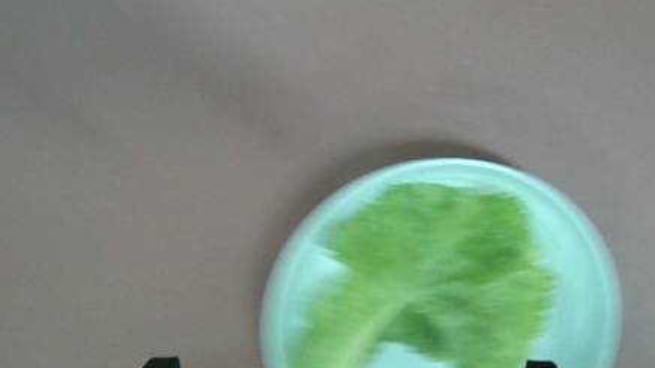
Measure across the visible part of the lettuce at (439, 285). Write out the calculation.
True size ≈ 13.8 cm
Endpoints: (306, 314), (540, 264)
Size in pixels = √((540 − 306)² + (314 − 264)²) = 239 px
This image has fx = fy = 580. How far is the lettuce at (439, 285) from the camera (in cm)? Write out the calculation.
Depth = focal length × true size / size in pixels = 580 × 13.8 / 239 = 33.5 cm
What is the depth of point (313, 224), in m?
0.314
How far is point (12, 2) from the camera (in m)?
0.308
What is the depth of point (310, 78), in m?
0.327
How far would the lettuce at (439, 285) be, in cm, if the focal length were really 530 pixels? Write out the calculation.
Depth = focal length × true size / size in pixels = 530 × 13.8 / 239 = 30.6 cm
